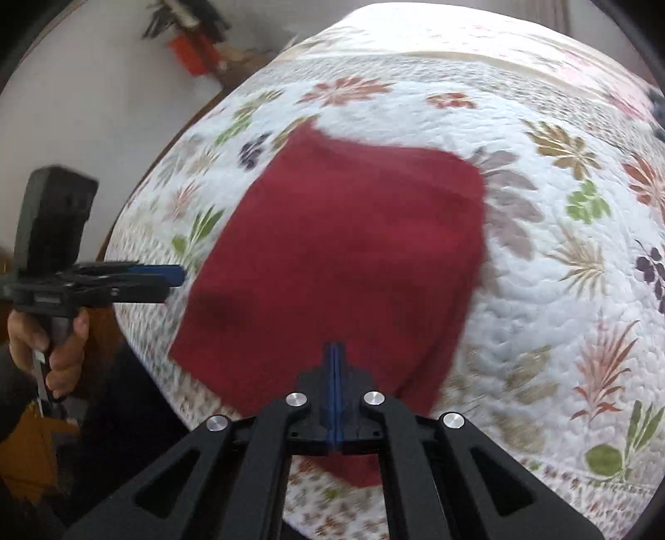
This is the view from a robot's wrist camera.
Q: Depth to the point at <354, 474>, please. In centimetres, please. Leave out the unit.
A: 14.9
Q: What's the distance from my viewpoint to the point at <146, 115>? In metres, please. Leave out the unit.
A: 1.188
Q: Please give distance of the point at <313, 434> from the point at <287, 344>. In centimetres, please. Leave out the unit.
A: 12.0
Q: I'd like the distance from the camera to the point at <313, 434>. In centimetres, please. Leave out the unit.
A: 6.8
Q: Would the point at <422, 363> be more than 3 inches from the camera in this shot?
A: Yes
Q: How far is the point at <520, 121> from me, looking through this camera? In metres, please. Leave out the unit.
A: 0.246
